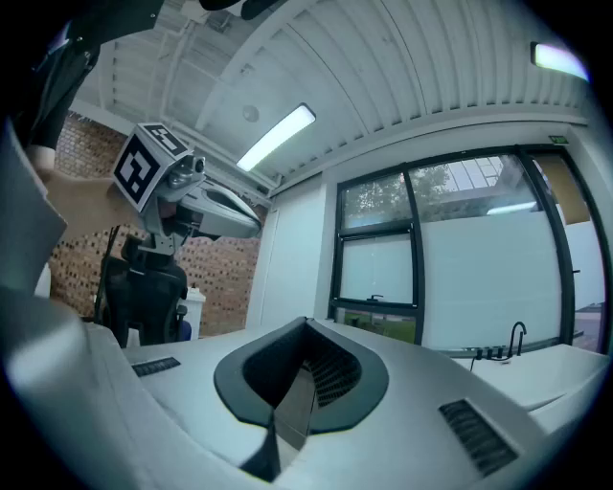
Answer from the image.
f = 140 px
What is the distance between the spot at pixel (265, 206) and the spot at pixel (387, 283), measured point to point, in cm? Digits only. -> 355.7
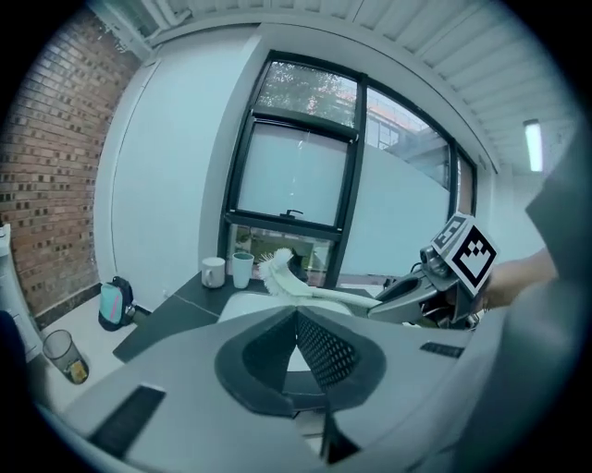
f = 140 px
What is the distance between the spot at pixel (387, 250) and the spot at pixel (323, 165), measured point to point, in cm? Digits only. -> 142.6
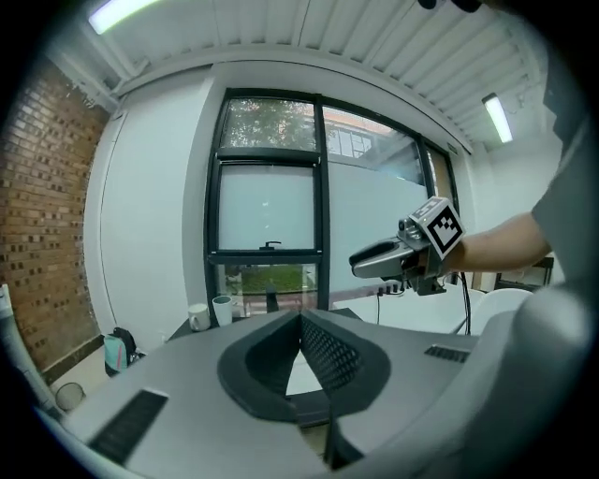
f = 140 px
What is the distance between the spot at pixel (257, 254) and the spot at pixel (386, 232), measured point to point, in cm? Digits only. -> 179.8
